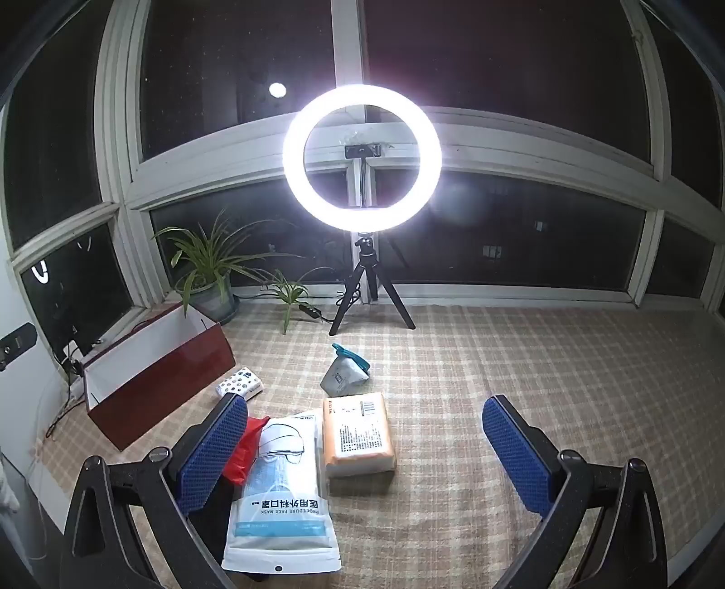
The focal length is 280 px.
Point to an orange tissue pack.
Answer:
[357,435]

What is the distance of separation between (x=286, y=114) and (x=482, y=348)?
0.619 metres

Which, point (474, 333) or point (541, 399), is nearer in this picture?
point (541, 399)

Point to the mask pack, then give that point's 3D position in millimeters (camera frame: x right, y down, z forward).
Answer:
[281,494], at (-95, 206, 265)

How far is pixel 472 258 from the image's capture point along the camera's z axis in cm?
64.2

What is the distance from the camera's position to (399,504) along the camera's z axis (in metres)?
0.278

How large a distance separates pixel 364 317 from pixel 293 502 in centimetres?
42.7

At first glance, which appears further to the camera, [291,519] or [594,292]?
[594,292]

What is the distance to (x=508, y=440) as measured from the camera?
8.0 centimetres

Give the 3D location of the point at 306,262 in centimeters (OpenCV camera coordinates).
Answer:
(-14.6, -13.5, 69.2)

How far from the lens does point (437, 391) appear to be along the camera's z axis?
0.431 metres

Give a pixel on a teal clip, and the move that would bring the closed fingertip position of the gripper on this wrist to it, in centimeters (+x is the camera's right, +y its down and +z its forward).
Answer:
(353, 356), offset (-1.8, 2.8, 31.0)

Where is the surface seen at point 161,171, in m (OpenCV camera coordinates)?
(-0.530, -0.375, 0.517)

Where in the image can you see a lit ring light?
(362,158)

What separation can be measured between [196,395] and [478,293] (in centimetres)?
67.0

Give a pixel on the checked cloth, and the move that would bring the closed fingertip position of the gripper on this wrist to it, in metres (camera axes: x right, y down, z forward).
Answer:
[566,385], offset (0.362, 0.090, 0.266)

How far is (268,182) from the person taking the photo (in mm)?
583

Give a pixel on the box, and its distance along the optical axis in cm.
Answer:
[158, 380], 36.7 cm

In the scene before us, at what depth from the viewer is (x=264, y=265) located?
2.274 feet

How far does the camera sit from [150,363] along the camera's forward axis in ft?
1.624

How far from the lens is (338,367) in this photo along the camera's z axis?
0.443m

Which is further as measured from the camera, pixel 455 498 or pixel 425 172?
pixel 425 172

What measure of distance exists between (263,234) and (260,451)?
524 mm
